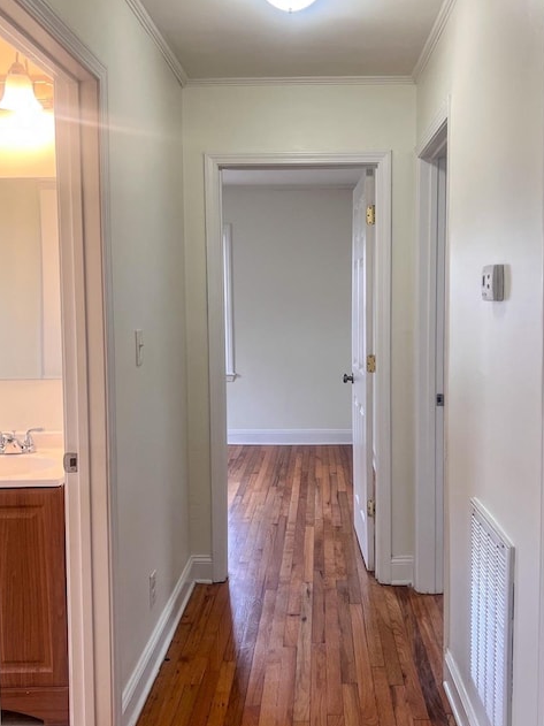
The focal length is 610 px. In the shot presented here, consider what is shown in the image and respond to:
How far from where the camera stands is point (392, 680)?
2.33 metres

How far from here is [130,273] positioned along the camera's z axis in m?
2.12

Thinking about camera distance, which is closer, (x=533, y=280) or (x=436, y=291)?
(x=533, y=280)

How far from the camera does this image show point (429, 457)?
2926 mm

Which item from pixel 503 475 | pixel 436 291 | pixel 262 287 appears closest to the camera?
pixel 503 475

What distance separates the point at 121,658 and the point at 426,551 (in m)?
1.55

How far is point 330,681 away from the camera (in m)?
2.33

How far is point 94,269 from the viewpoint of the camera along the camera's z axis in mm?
1838

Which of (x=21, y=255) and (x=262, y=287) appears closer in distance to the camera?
(x=21, y=255)

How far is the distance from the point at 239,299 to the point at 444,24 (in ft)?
12.6

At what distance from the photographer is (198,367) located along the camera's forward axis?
120 inches

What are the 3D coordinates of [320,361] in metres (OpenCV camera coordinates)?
(0.47, -0.01, 5.90)

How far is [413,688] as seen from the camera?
228cm

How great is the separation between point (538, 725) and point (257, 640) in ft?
4.81

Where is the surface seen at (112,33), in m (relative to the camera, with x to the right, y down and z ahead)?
(-0.51, -1.05, 1.94)

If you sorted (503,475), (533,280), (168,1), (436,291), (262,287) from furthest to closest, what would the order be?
1. (262,287)
2. (436,291)
3. (168,1)
4. (503,475)
5. (533,280)

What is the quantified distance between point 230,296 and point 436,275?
3.23 metres

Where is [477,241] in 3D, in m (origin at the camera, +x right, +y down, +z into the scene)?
(0.62, -0.37, 1.83)

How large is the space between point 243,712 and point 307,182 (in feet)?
14.3

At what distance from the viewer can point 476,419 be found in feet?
6.12

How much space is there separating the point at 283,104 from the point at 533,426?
214 centimetres

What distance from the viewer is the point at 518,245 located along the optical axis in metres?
1.46

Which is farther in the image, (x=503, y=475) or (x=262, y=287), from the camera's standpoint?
(x=262, y=287)
